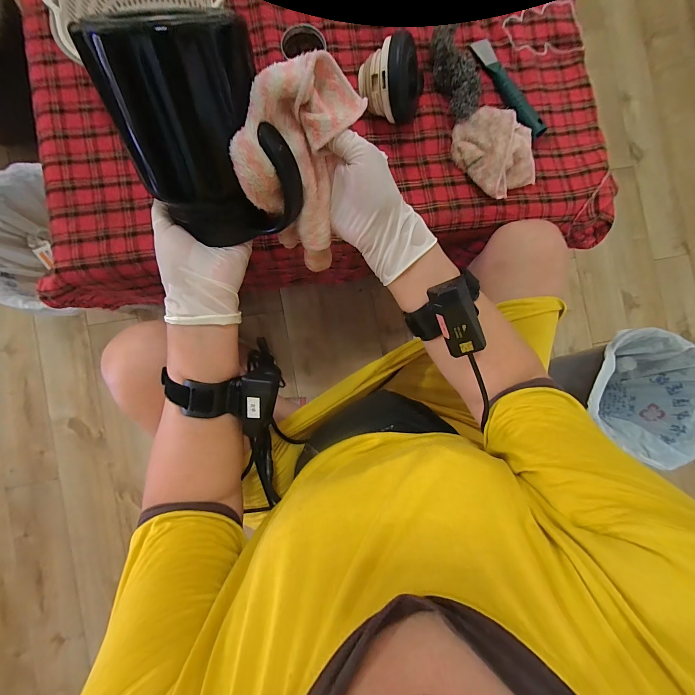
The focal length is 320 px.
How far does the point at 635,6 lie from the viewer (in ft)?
3.230

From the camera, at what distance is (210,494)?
1.057 ft

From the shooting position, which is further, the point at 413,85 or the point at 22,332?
the point at 22,332

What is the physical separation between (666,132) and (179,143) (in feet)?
4.840

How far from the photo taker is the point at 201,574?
0.254m

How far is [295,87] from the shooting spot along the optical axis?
23.9cm

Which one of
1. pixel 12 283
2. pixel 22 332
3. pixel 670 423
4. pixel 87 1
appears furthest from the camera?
pixel 22 332

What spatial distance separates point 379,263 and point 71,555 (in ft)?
3.463

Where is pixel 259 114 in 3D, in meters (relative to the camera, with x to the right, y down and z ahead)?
(-0.066, -0.177, 0.242)

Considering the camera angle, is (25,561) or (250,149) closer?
(250,149)

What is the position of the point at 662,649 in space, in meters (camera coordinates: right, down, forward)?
(0.141, 0.135, 0.142)

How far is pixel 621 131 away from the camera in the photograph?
96.1cm

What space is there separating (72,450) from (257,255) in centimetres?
79.0

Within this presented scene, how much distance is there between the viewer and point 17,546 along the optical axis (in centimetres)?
79.1

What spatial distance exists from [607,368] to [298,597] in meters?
0.720

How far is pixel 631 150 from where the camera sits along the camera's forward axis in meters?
0.952

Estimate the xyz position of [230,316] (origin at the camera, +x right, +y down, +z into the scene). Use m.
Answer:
(-0.112, -0.030, 0.307)

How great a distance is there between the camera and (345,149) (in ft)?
0.872

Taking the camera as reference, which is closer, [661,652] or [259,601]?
[661,652]

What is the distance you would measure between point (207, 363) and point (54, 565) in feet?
3.064

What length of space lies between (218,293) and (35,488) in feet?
2.993

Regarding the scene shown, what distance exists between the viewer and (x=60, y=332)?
81.8 centimetres

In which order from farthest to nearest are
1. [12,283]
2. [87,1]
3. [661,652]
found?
[12,283]
[87,1]
[661,652]
